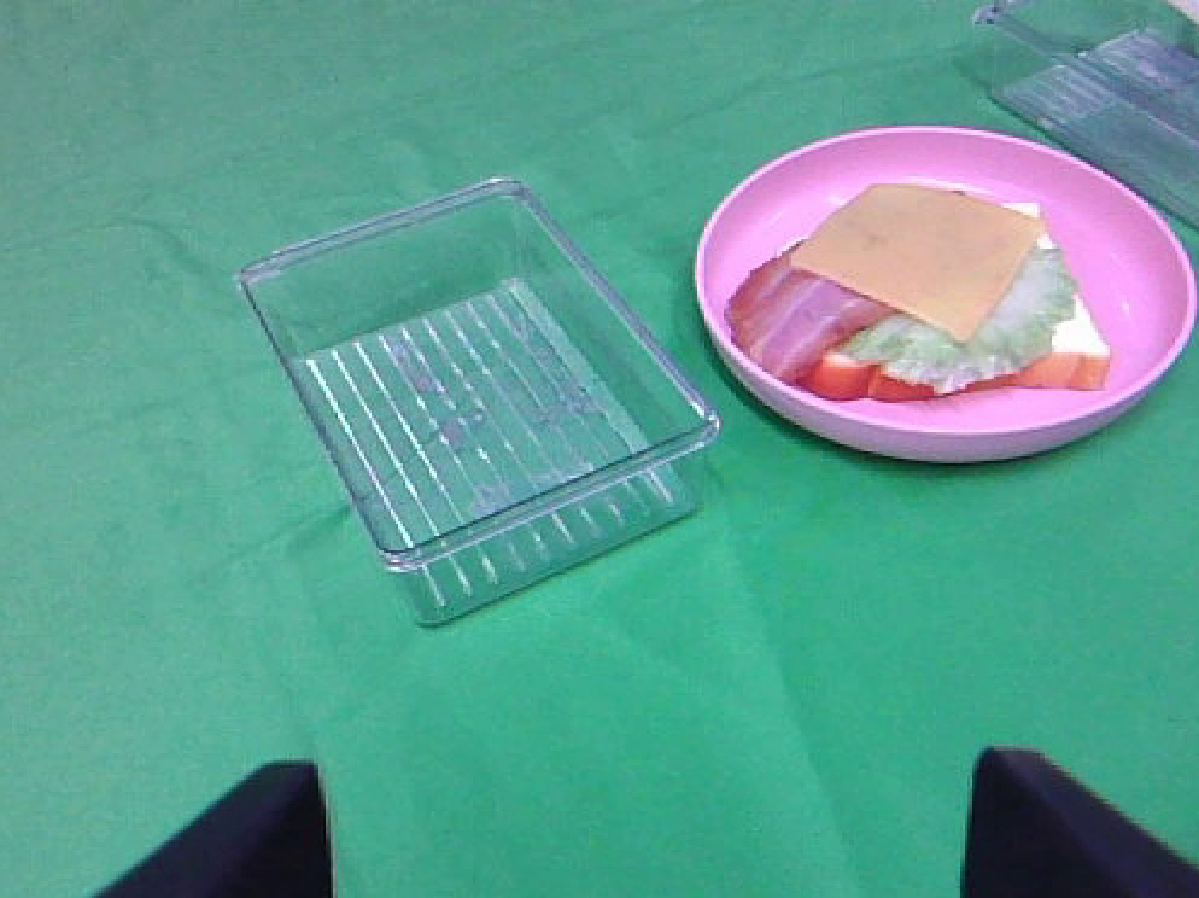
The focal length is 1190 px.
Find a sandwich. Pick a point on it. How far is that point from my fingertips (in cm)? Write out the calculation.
Where the fingertips would meet: at (641, 839), depth ≈ 12.1 cm
Sandwich: at (927, 290), depth ≈ 50.3 cm
Ahead = object depth - fingertip depth = 50.3 - 12.1 = 38.2 cm
Right of the fingertips ≈ 12.0 cm
Down from the fingertips ≈ -13.1 cm
Total distance = sqrt(ahead^2 + right^2 + down^2) = sqrt(38.2^2 + 12.0^2 + (-13.1)^2) = 42.1 cm
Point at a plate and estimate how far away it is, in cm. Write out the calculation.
Location: (1132, 266)
Edges: (698, 294), (1195, 294)
Apparent size = 1195 - 698 = 497 px
Real size ≈ 20.7 cm
Distance from the camera = focal length * real size / apparent size = 1190 * 20.7 / 497 = 49.6 cm
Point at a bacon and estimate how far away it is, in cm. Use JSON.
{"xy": [787, 315], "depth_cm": 50.4}
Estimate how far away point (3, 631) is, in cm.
44.9
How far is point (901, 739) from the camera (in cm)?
40.1
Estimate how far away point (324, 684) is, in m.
0.425
